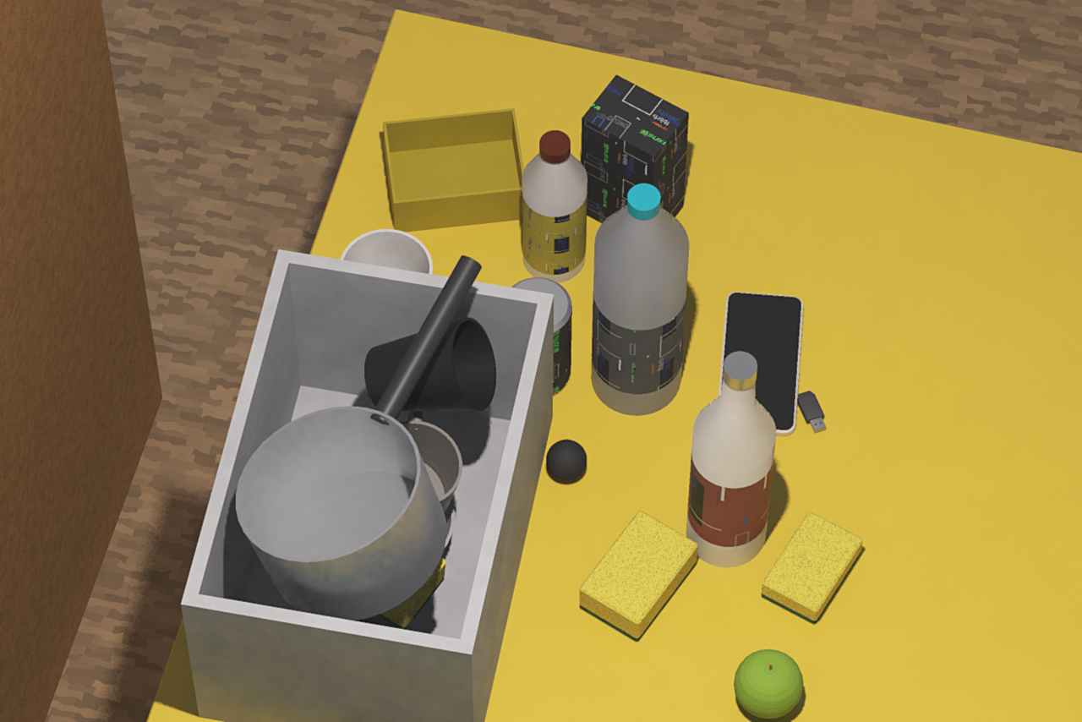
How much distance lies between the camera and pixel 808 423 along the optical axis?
3.749 m

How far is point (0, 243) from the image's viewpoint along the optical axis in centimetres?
397.8

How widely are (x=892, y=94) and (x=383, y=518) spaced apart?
179.8cm

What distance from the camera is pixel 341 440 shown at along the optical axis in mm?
3488

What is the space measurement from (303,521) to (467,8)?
1.786 metres

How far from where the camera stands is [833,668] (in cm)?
360.9

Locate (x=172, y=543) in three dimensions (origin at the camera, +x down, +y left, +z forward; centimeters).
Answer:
(22.3, 45.2, 474.2)

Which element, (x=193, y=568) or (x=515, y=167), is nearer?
(x=193, y=568)

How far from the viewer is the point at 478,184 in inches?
153.28

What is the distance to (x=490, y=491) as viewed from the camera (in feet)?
12.156

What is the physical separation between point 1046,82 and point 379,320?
1.718 m

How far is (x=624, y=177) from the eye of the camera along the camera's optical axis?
3.780 m

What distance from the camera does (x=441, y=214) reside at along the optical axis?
3.848 m

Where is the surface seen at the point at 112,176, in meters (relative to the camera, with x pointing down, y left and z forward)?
(-0.208, 0.483, 4.370)

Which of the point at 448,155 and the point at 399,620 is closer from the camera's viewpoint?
the point at 399,620

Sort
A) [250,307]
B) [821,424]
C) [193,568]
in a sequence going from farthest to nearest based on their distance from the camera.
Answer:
[250,307] > [821,424] > [193,568]

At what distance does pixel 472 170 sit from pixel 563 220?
0.193 m

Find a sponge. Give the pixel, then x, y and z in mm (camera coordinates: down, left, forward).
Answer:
(811, 567), at (194, -254, 3633)
